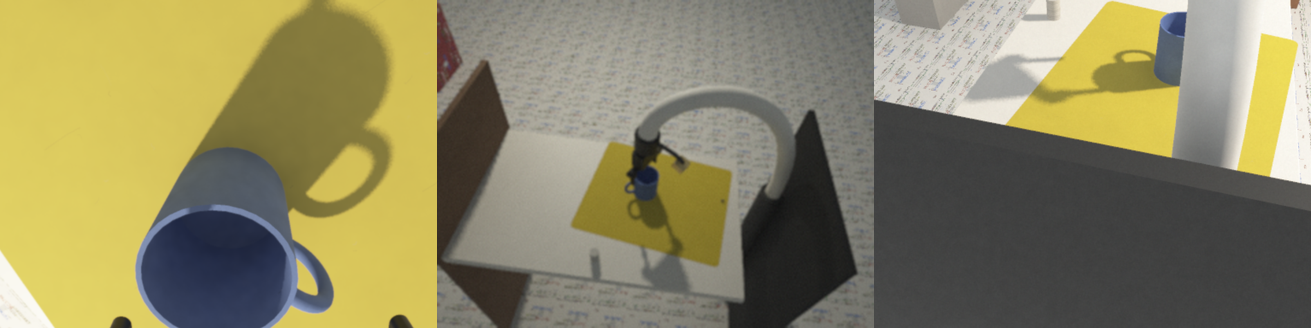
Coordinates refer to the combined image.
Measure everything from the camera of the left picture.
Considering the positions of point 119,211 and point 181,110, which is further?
point 119,211

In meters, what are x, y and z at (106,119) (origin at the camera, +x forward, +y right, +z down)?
(0.267, -0.078, -0.031)

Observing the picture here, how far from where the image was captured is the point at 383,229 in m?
0.273

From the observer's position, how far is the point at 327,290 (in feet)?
0.728

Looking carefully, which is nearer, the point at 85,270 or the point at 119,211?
the point at 119,211

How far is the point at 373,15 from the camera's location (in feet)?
0.745

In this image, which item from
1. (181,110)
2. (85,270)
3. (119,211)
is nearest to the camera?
(181,110)

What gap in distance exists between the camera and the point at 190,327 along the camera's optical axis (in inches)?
8.11

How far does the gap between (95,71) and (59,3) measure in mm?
46

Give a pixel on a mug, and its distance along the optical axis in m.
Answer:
(226,249), 0.285 m

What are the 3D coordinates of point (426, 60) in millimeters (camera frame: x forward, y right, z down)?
(232, 133, -66)

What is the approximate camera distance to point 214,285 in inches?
9.61

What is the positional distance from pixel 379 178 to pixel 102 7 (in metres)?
0.219

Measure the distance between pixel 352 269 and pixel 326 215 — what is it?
52 mm

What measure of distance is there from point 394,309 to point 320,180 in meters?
0.129

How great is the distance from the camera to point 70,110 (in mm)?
267

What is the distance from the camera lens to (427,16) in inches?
8.82

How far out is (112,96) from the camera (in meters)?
0.261
